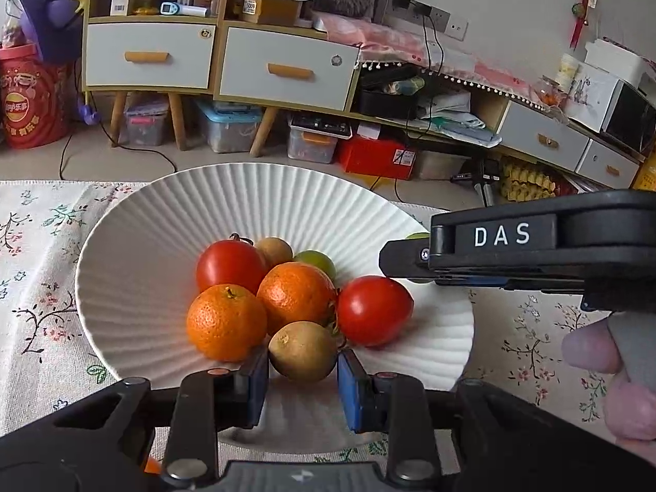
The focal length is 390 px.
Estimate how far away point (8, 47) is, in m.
0.766
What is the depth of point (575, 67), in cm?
114.1
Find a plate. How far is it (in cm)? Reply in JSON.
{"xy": [138, 276], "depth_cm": 18.8}
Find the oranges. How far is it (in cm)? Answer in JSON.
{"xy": [226, 323], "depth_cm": 15.8}
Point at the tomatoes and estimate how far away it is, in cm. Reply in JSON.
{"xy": [373, 310], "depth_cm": 17.5}
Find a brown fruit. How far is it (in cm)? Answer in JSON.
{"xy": [303, 351], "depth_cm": 14.4}
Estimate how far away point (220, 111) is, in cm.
107.4
